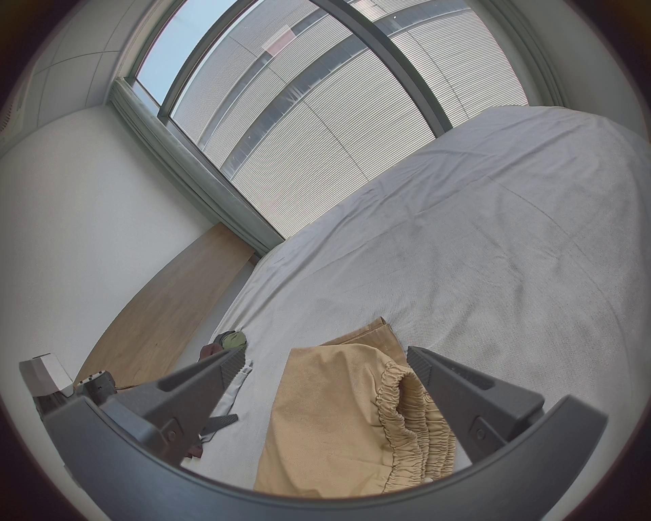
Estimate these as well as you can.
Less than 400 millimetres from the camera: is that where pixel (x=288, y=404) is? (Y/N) Y
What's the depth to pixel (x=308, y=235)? 956 millimetres
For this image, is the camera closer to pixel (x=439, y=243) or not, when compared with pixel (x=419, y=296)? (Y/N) N
